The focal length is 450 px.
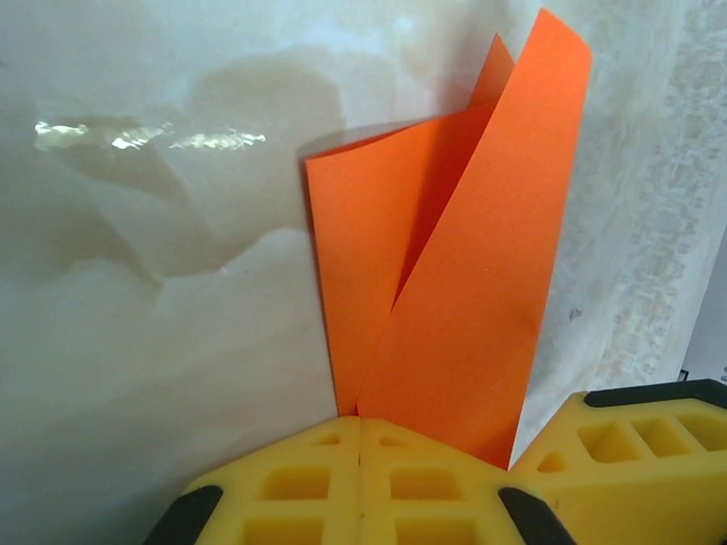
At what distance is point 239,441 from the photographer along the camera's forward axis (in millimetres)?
74

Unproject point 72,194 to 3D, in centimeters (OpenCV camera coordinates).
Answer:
(-3.1, -0.9, 4.8)

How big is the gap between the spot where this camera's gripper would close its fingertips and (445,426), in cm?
1.9

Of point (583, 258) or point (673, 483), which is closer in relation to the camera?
point (673, 483)

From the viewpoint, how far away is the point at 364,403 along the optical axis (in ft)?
0.292

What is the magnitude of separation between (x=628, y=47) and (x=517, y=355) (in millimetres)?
118

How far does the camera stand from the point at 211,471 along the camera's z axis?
0.072 m

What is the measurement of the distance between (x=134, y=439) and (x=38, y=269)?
27 mm

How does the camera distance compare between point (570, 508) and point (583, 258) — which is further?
point (583, 258)

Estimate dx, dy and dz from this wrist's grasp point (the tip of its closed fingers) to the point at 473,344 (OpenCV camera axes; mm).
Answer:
(24, -20, 1)

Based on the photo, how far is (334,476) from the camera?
67 mm

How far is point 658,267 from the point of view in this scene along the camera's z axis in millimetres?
275

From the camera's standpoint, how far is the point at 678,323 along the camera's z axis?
41.1cm

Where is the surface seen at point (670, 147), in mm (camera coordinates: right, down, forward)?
(157, -65, 220)

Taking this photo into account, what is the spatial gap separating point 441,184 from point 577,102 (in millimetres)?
36

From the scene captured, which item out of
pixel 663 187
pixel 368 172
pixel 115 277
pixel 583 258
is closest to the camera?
pixel 115 277

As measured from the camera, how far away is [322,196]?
0.071 meters

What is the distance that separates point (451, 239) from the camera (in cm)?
8.8

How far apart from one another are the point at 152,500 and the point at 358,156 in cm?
6.1

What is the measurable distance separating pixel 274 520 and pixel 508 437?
6.4cm

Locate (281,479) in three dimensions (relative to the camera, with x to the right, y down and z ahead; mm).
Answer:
(-12, 32, 71)

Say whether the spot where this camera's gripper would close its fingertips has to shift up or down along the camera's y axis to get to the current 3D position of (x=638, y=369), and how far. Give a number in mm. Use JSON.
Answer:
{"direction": "down", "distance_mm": 34}

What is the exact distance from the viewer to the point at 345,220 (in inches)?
2.93

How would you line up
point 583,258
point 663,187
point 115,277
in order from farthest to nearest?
point 663,187
point 583,258
point 115,277

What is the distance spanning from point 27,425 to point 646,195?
24.7 centimetres

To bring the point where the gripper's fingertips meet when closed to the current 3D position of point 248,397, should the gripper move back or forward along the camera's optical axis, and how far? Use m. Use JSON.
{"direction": "back", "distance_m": 0.021}

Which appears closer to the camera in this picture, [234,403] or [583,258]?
[234,403]
